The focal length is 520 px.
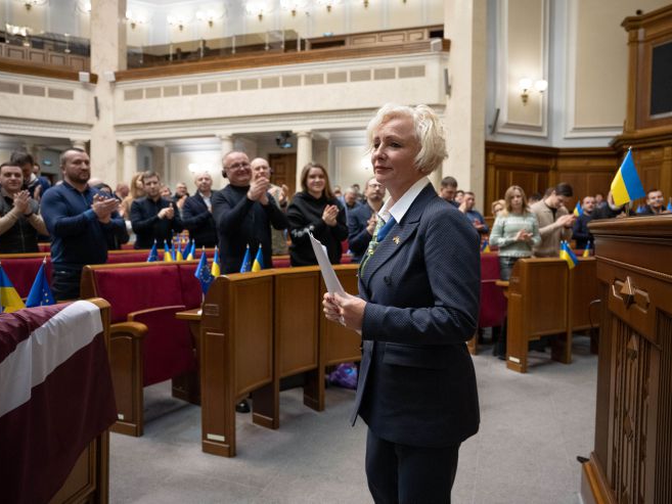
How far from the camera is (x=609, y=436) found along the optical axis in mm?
1778

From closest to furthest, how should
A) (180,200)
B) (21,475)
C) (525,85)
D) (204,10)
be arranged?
(21,475) → (180,200) → (525,85) → (204,10)

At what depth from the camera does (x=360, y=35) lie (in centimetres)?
1533

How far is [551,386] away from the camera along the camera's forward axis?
3.73 metres

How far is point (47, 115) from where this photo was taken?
11.9 metres

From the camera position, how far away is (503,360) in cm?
446

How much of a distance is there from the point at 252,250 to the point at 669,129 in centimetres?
812

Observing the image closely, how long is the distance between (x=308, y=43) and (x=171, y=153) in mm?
4954

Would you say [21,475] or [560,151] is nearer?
[21,475]

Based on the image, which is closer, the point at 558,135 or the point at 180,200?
the point at 180,200

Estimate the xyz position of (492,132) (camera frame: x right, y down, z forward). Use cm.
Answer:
(301, -230, 995)

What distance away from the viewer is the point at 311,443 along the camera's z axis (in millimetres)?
2759

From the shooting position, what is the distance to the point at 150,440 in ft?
9.18

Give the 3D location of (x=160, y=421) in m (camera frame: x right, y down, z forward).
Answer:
(-1.03, 0.99, 3.06)

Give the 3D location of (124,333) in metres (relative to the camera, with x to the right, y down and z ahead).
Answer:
(-1.15, 0.45, 2.86)

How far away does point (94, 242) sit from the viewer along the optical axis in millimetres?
3138

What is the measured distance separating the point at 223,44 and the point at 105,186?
10345 millimetres

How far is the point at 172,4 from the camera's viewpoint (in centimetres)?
1818

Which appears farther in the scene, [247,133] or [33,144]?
[33,144]

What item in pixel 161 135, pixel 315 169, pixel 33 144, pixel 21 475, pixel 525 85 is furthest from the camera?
pixel 33 144

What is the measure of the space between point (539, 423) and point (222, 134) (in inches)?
397

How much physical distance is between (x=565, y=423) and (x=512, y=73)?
863 cm

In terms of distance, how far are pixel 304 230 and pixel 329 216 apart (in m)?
0.18
